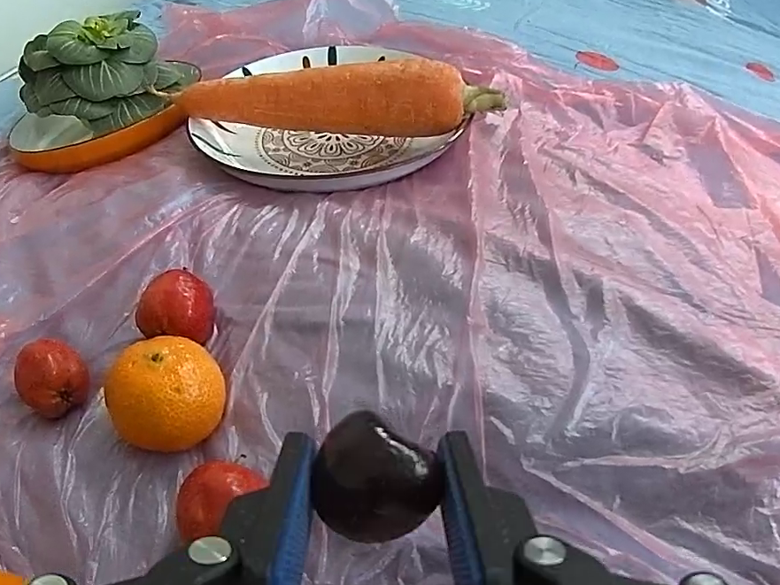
* **the dark purple plum real width:** 1 in
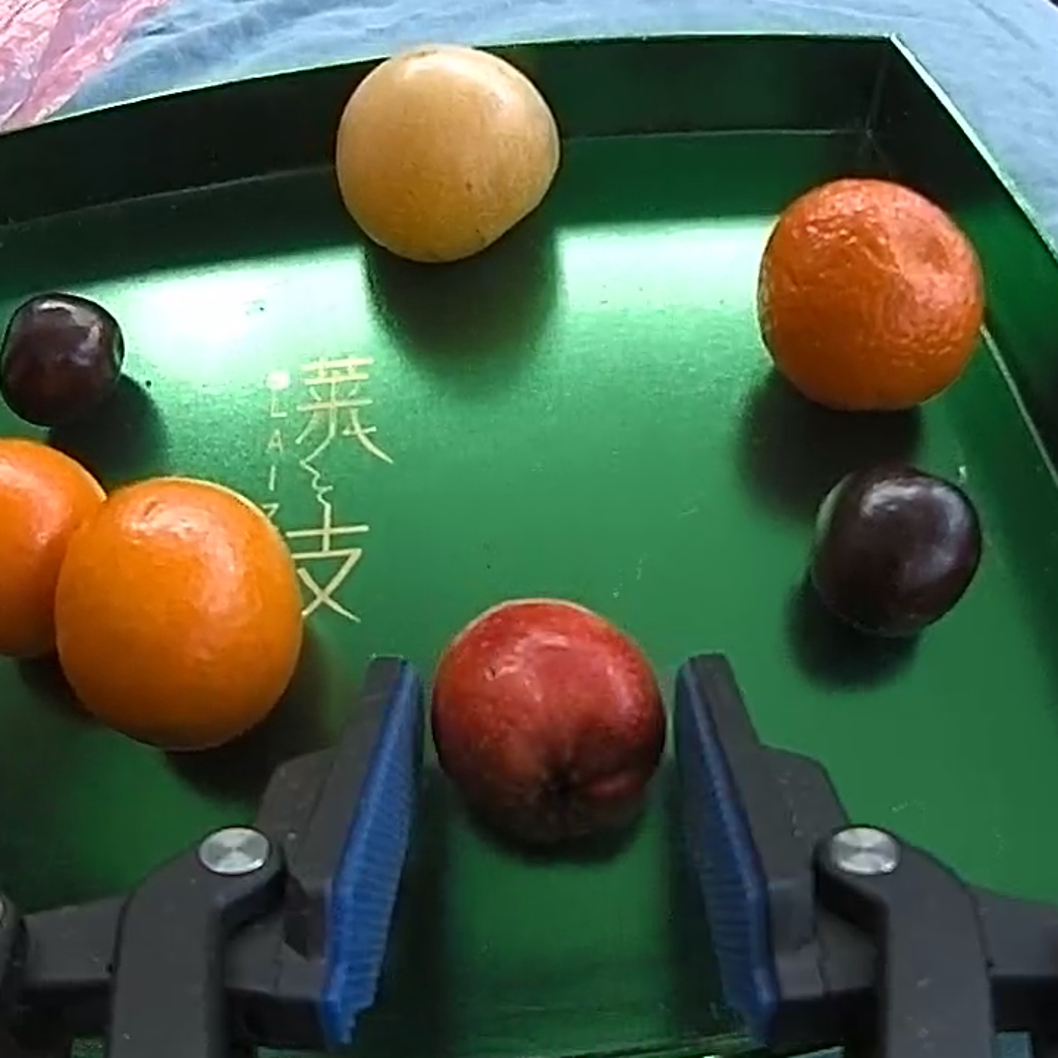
* **the pale yellow fruit real width:** 2 in
